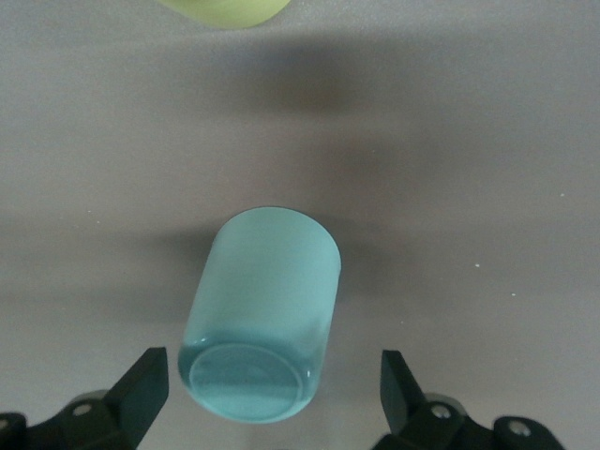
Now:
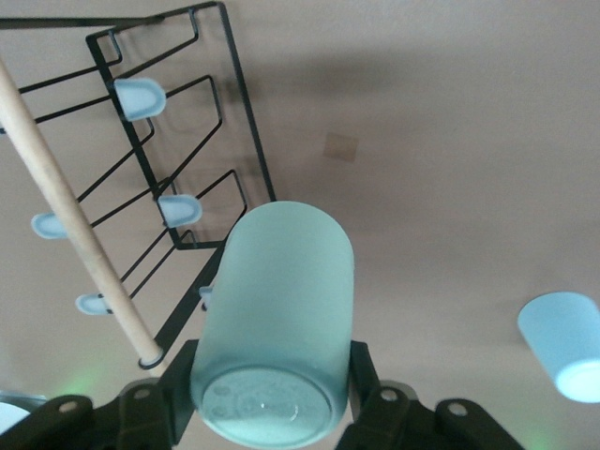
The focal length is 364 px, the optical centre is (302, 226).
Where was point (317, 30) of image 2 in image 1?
out of view
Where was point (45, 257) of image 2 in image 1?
out of view
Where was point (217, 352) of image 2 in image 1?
moved
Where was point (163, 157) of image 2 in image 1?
out of view
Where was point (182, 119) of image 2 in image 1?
out of view
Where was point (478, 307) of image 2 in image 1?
out of view
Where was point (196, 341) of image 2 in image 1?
on the gripper
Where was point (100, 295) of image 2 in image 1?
out of view
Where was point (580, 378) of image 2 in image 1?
out of view
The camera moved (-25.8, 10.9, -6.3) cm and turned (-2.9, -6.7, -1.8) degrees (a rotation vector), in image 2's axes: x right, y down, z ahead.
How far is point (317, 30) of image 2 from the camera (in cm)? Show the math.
Match in image 1: out of view, so can't triangulate
Estimated depth ≈ 29.1 cm
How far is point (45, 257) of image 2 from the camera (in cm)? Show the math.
Match in image 1: out of view, so can't triangulate
Estimated depth ≈ 47.8 cm
